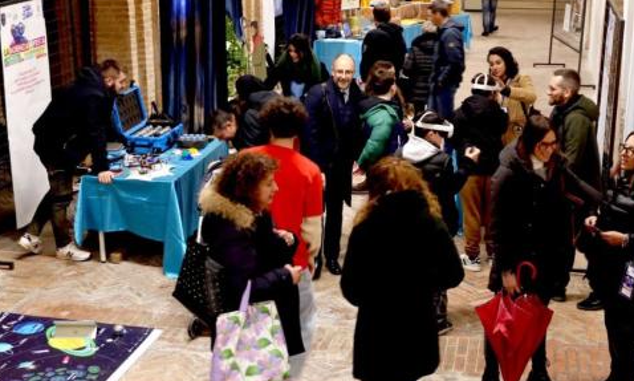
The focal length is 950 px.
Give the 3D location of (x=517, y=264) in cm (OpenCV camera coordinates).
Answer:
(113, 42, 537)

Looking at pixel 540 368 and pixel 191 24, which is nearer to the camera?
pixel 540 368

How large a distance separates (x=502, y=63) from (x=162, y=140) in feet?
9.88

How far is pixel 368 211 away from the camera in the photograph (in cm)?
438

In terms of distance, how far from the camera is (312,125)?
7414mm

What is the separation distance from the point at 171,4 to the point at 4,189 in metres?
2.53

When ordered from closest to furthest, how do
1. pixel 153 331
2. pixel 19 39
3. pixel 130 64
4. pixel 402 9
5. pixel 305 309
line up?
pixel 305 309 < pixel 153 331 < pixel 19 39 < pixel 130 64 < pixel 402 9

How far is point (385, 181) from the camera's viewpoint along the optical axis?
14.4 feet

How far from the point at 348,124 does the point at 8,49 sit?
9.90 feet

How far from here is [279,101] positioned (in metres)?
5.57

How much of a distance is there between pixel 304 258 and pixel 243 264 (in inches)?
48.0

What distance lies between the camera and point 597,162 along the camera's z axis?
683cm

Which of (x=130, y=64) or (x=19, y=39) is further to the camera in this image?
(x=130, y=64)

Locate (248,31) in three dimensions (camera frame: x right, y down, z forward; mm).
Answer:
(-927, -2159, 12813)

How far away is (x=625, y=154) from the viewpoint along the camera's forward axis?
536 centimetres

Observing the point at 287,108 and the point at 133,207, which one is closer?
the point at 287,108

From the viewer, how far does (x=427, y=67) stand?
11159 mm

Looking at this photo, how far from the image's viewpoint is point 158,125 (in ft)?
29.0

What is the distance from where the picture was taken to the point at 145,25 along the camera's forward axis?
9.82m

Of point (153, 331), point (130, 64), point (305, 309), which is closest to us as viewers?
point (305, 309)

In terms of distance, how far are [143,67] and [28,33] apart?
5.78 ft

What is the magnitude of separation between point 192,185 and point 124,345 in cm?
188

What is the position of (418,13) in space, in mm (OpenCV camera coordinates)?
(1835, -3191, 17135)
